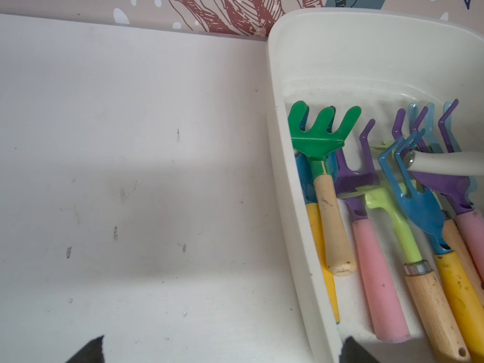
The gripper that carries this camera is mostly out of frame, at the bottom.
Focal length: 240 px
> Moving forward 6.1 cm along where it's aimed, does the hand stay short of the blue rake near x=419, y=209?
yep
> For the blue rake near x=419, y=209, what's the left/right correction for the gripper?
right: 18.3 cm
